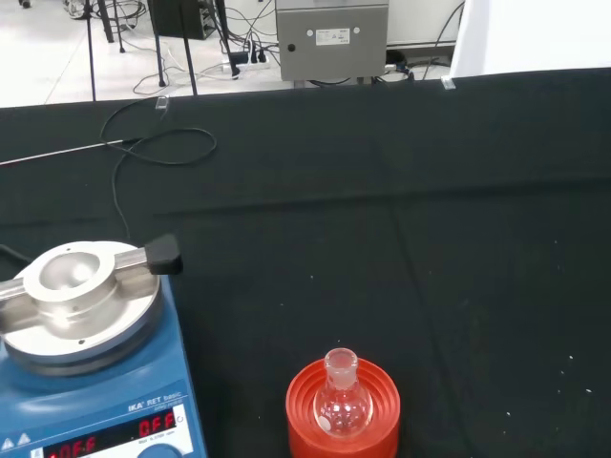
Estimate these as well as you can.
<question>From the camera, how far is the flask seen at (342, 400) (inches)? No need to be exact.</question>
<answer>18in</answer>
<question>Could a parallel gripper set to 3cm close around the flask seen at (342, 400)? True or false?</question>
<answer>false</answer>
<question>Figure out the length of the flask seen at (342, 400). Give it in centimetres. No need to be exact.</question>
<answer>7cm</answer>
